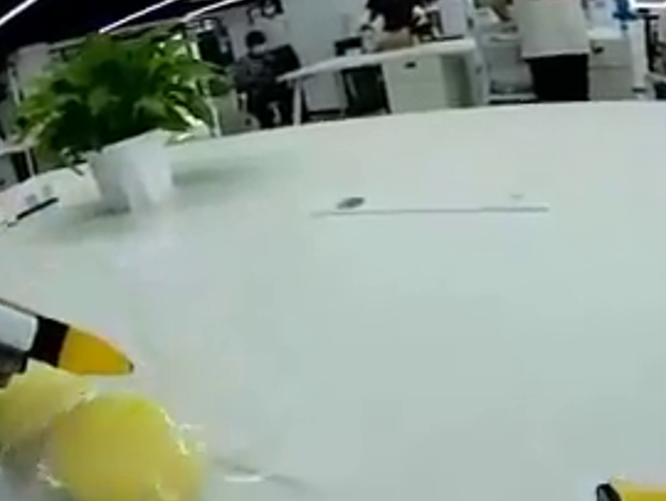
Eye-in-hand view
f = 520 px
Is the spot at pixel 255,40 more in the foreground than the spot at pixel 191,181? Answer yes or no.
no
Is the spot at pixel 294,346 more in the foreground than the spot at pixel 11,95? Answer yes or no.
yes
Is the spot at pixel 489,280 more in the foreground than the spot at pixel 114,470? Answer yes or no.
no
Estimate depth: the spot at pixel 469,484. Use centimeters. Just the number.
24.1
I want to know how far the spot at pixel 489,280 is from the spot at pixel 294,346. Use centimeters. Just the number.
18.1
